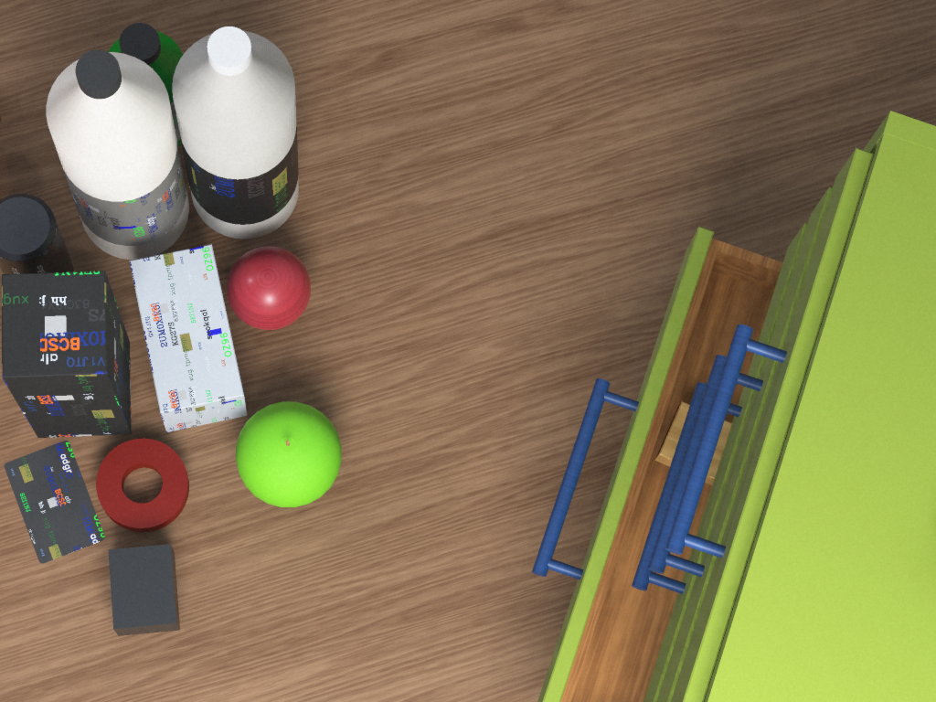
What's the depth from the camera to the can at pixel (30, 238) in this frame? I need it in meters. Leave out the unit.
1.71

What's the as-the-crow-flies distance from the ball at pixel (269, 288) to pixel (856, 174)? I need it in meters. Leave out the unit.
0.51

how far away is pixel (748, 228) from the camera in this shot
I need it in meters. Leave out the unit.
1.89

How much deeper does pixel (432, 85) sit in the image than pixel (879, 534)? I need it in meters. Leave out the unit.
0.50

